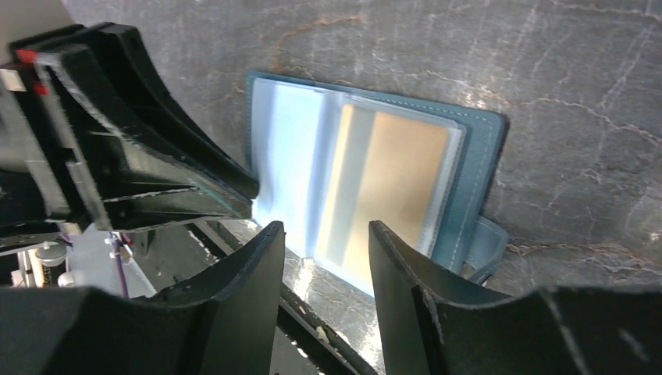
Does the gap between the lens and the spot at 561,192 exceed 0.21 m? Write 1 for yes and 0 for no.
0

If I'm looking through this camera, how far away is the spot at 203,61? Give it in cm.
26.3 cm

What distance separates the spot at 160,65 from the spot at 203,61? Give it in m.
0.079 m

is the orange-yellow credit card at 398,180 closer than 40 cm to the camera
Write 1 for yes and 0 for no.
1

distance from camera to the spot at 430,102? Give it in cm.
14.8 cm

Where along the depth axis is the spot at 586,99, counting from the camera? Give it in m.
0.112 m

